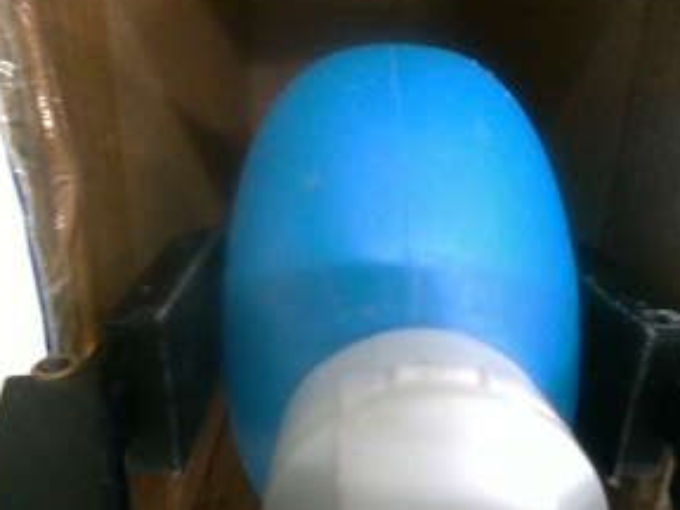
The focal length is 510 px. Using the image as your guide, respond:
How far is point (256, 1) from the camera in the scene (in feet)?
0.694

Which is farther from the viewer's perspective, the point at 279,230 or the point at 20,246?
the point at 20,246

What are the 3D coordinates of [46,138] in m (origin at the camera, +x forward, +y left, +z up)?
(0.065, 0.038, 0.015)

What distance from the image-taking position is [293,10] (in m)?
0.213

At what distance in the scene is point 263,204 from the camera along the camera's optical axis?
0.079m

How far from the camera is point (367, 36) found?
0.713 feet

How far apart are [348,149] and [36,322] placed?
27.3 cm

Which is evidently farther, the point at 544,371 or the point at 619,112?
the point at 619,112

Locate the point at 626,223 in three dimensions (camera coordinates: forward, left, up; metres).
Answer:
(0.084, -0.047, 0.005)

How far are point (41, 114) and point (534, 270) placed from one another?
0.071m

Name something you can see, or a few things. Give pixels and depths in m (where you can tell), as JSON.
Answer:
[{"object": "blue bottle", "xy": [402, 249], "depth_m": 0.070}, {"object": "white cap", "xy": [437, 437]}]

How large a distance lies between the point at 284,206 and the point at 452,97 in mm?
31

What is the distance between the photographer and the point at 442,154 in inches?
2.97

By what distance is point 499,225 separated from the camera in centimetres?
7.5

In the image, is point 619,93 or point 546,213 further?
point 619,93

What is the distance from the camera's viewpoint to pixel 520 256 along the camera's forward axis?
0.246 feet

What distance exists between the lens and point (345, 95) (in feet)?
0.261

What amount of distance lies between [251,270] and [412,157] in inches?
1.15
